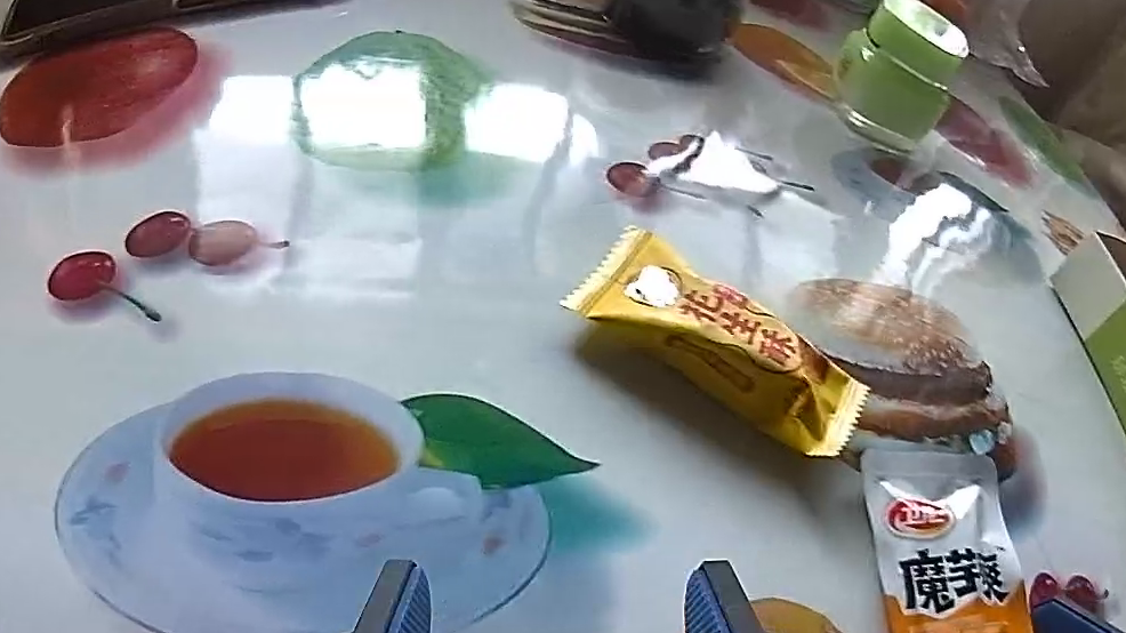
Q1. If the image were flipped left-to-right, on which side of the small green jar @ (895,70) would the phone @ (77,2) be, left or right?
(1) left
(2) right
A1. (2) right

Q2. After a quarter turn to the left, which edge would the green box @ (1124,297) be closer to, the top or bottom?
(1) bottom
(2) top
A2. (2) top

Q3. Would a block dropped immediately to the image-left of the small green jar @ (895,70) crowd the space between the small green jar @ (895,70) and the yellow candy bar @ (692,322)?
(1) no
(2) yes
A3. (2) yes

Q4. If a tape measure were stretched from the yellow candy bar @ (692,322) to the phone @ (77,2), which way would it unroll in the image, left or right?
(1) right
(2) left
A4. (2) left

